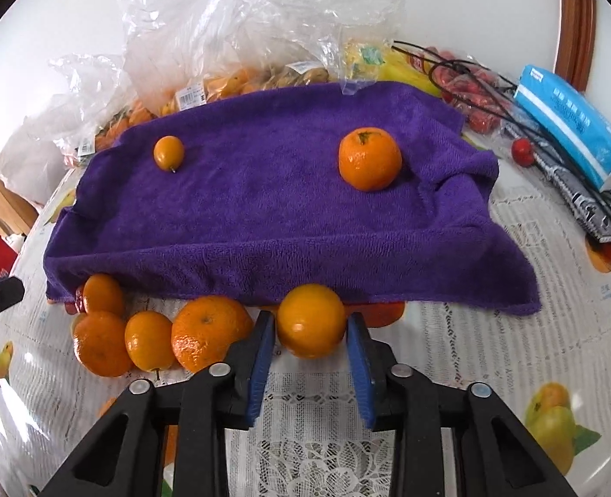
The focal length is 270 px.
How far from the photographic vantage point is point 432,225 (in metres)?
0.155

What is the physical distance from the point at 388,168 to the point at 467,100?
0.174m

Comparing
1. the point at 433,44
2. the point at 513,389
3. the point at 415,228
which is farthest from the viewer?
the point at 433,44

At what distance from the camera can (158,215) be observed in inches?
8.01

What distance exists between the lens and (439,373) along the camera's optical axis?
0.111 m

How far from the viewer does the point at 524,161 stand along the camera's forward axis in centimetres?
18.4

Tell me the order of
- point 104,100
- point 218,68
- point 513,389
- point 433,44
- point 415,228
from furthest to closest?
point 433,44 > point 218,68 > point 104,100 > point 415,228 > point 513,389

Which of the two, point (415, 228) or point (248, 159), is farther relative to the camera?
point (248, 159)

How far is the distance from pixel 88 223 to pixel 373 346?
26.6 cm

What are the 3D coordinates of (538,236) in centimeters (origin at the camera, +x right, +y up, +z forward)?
(17.0, 0.9, 14.2)

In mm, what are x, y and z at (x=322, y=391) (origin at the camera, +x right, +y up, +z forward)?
(8, -69, 116)

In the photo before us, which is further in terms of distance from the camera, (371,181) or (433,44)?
(433,44)

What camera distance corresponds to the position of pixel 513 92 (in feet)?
0.764

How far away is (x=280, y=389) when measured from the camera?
0.119 m

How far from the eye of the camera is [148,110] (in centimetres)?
32.8

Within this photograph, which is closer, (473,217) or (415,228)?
(473,217)

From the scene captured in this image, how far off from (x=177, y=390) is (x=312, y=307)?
0.061m

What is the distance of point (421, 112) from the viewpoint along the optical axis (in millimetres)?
186

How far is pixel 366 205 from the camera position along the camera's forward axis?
0.570 ft

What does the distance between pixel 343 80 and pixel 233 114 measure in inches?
4.82

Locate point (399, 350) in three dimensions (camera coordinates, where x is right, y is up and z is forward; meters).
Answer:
(0.047, -0.051, 0.122)

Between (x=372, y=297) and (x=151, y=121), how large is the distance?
31.6 cm

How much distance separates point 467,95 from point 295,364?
0.992 ft
